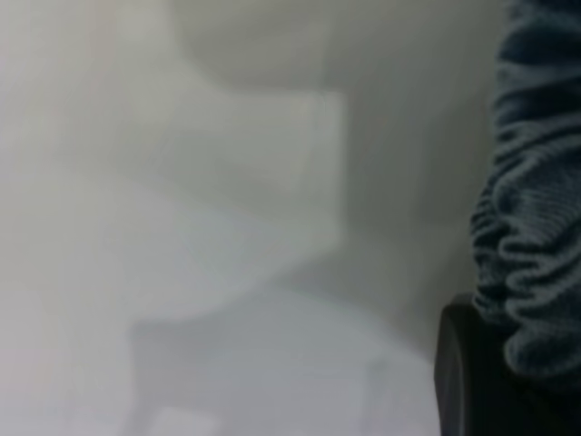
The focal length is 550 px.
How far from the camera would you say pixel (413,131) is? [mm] 115
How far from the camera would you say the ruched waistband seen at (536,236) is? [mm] 99
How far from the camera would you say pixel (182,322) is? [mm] 128
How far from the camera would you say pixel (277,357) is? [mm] 130
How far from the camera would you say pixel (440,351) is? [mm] 127
